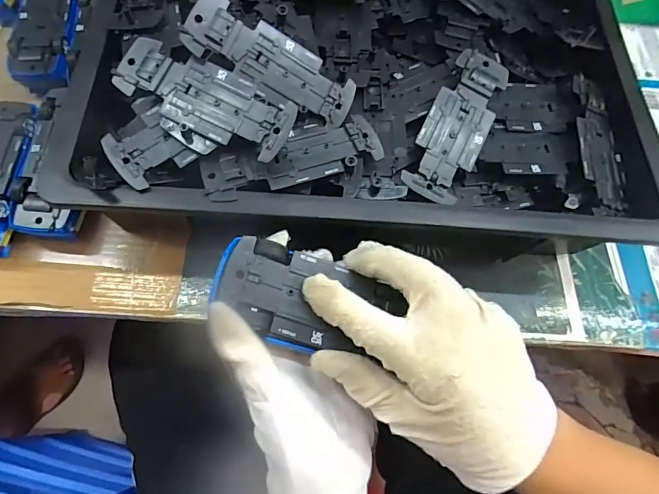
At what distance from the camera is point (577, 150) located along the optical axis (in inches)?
13.74

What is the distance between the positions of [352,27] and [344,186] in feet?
0.502

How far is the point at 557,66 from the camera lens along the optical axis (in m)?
0.402

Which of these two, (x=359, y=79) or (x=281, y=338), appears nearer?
(x=281, y=338)

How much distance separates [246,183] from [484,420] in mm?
192

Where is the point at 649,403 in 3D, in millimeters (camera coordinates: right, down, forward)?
(739, 358, 1092)

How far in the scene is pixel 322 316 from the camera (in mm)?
237

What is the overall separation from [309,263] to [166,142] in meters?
0.131

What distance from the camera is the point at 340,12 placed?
0.353 metres

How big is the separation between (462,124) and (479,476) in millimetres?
234

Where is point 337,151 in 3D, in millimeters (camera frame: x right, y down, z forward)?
(5, -69, 299)

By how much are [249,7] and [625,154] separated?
1.052ft

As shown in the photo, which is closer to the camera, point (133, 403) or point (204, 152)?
point (204, 152)

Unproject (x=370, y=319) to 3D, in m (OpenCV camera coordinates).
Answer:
(0.020, 0.036, 0.224)

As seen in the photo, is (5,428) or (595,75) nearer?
(595,75)

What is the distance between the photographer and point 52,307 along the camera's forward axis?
32.7 cm

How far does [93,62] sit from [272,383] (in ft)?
0.890

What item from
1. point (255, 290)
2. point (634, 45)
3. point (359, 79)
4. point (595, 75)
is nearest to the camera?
point (255, 290)

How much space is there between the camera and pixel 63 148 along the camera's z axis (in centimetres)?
27.5

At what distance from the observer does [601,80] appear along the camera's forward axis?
0.379 m

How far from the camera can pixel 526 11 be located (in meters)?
0.399

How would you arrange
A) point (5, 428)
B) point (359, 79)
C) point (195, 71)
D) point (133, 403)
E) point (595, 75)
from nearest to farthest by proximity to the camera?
point (195, 71) < point (359, 79) < point (595, 75) < point (133, 403) < point (5, 428)

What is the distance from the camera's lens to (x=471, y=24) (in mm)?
375
